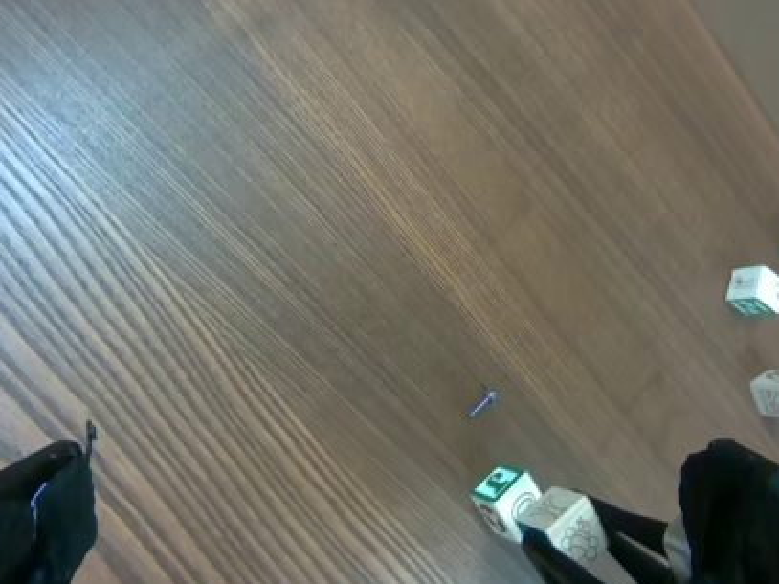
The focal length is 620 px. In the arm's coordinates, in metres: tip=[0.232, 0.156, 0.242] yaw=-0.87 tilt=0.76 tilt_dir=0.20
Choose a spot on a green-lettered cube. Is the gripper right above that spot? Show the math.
Green-lettered cube: pixel (498, 498)
Spot straight below the gripper: (192, 398)
Gap right in the picture ≈ 0.172 m
Gap up in the picture ≈ -0.058 m
Picture right, in the arm's axes = (cos(yaw), sin(yaw)) = (cos(-0.87), sin(-0.87)) = (0.645, -0.764)
Picture up, in the arm's axes = (-sin(yaw), cos(yaw)) = (0.764, 0.645)
Move = gap right × picture right + gap up × picture up = 0.172 × (0.645, -0.764) + (-0.058) × (0.764, 0.645) = (0.067, -0.169) m
Target = tip + move = (0.232, 0.156) + (0.067, -0.169) = (0.299, -0.013) m
Length of the move = √(0.067² + (-0.169)²) = 0.182 m
Lined up (within 0.02 m)? 0.182 ≥ 0.02, so no
